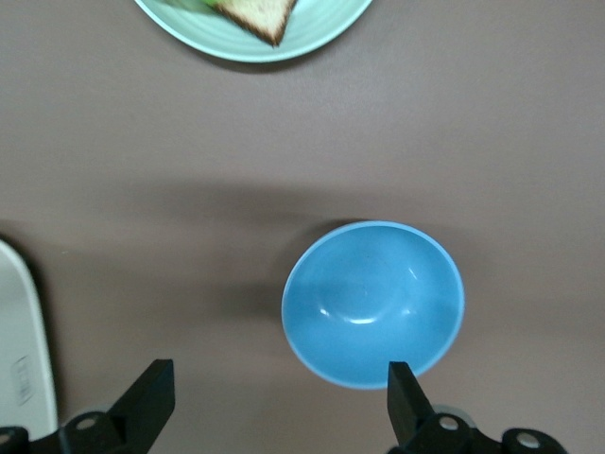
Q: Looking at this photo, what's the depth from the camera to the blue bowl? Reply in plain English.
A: Maybe 31.6 centimetres.
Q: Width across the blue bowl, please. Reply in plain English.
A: Just about 13.6 centimetres.
